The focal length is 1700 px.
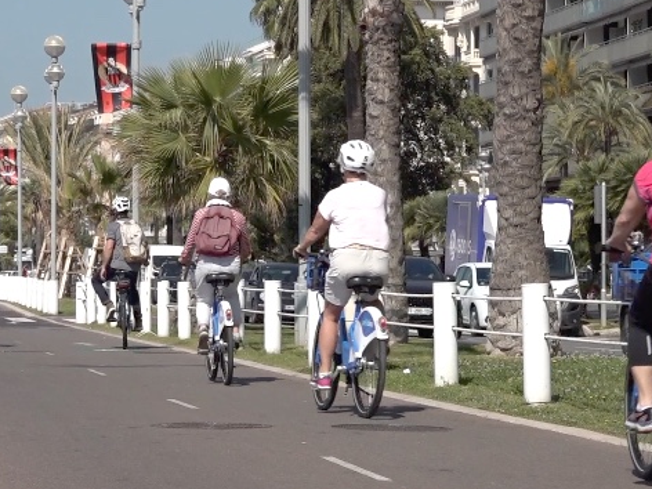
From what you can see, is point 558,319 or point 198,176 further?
point 198,176

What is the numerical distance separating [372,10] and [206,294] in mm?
8286

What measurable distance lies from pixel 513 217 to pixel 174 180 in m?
12.0

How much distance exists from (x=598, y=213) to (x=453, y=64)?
29.9 meters

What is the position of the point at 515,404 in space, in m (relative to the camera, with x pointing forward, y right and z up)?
(13.34, 1.48, -1.24)

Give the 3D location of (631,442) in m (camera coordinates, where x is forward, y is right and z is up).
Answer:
(8.91, 1.59, -1.03)

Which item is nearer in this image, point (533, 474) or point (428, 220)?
point (533, 474)

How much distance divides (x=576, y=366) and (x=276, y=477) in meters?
8.25

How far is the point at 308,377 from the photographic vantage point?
54.7 ft

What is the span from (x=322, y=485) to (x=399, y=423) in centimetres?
329

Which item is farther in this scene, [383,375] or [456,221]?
[456,221]

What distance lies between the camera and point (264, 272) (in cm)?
3664

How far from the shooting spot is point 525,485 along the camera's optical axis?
8.79m

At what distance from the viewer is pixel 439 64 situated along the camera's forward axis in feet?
212

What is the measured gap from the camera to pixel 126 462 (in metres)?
9.51

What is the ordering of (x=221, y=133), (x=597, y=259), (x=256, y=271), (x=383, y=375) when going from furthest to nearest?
(x=597, y=259) > (x=256, y=271) > (x=221, y=133) > (x=383, y=375)

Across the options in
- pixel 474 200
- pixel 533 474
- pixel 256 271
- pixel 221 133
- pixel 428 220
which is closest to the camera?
pixel 533 474

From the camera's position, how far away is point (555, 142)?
221 ft

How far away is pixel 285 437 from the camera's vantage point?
1093 cm

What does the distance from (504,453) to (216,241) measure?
5785 millimetres

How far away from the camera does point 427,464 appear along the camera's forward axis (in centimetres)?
957

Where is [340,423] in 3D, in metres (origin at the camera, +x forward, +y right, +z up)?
(11.85, 0.10, -1.24)

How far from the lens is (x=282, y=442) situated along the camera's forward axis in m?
10.6
